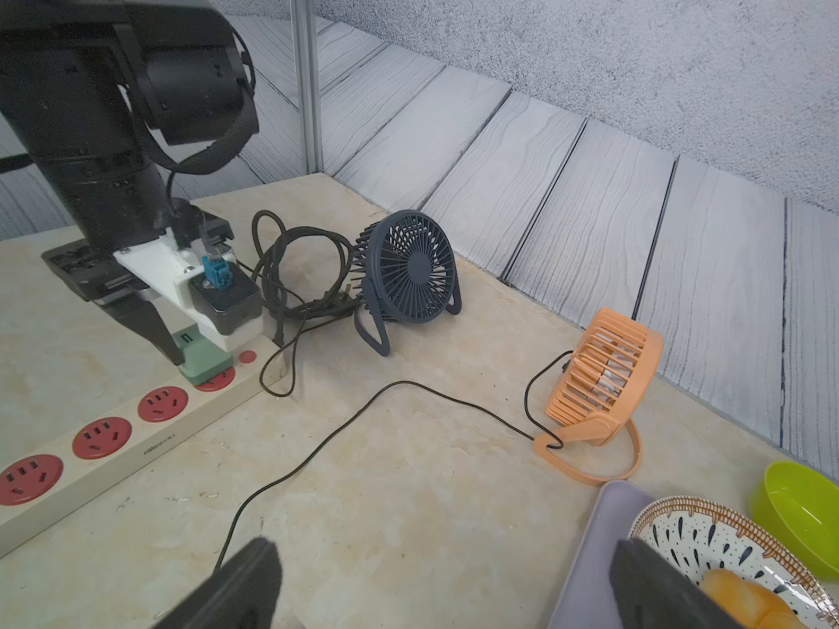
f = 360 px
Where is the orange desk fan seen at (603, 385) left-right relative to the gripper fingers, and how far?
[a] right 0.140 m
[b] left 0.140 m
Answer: [a]
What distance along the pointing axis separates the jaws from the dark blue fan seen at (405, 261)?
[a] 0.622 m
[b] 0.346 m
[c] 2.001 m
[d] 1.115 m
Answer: [b]
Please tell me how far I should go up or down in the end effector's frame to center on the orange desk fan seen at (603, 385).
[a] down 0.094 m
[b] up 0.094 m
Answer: [a]
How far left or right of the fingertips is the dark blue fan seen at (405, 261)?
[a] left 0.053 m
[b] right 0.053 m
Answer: [a]
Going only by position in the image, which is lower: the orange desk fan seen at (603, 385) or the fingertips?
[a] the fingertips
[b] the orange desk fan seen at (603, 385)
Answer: [a]
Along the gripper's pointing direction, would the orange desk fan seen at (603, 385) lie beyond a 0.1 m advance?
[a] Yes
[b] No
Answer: [a]
